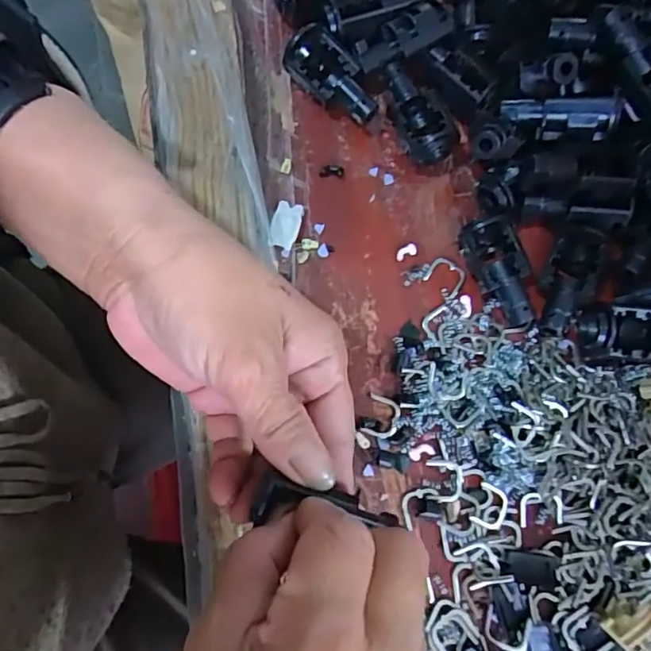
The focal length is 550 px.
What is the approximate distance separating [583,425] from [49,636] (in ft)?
0.867

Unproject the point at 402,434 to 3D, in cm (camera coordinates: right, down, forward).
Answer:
(3.6, 5.1, 25.4)

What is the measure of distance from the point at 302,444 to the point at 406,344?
0.100m

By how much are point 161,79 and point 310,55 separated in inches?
3.01

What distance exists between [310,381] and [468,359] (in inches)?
4.03

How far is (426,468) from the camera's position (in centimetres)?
25.3

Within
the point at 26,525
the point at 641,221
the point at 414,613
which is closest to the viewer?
the point at 414,613

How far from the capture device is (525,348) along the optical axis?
26.6cm

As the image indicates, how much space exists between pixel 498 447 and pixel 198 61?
23.2 cm

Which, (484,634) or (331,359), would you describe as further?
(484,634)

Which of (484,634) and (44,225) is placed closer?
(44,225)

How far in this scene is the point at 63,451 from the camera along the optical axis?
10.82 inches

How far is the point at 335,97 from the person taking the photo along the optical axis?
0.279 meters

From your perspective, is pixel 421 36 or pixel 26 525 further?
pixel 421 36

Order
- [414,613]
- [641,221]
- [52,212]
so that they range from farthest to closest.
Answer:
[641,221]
[52,212]
[414,613]

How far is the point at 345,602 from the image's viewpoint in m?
0.132

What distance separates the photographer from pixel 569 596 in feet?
0.798

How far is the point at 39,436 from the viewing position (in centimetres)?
25.5

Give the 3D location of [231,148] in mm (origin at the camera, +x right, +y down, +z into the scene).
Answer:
(-45, -84, 260)

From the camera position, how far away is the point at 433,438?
0.838ft

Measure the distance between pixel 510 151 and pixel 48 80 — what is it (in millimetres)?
201

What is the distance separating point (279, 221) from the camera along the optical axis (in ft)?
0.884

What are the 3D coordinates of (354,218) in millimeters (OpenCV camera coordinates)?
(15, -54, 277)
